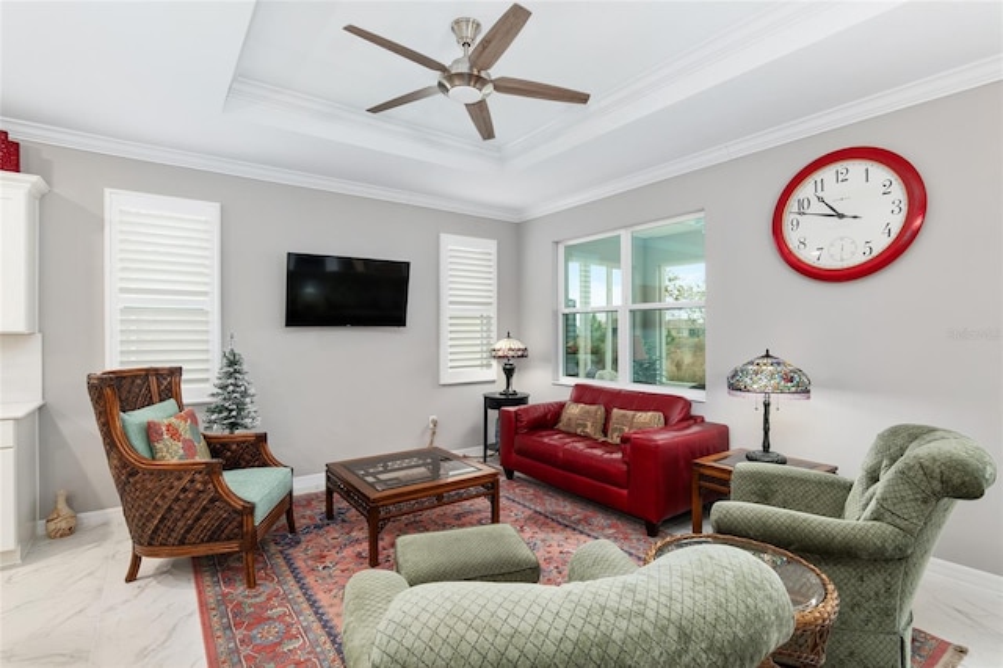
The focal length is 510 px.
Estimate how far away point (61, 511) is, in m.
3.389
